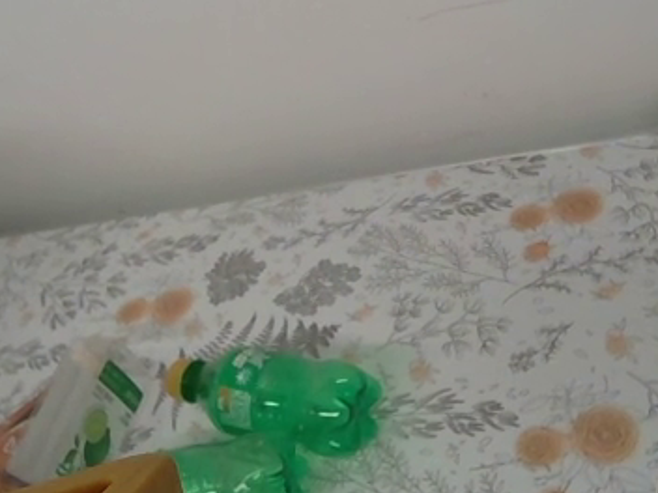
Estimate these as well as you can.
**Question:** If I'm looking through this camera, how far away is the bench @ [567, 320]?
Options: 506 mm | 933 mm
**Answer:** 506 mm

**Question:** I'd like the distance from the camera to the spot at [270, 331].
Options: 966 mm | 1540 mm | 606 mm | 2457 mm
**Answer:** 606 mm

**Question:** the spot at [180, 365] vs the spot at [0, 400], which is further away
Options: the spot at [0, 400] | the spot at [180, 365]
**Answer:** the spot at [0, 400]

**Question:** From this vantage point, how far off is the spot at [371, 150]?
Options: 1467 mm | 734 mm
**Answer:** 734 mm

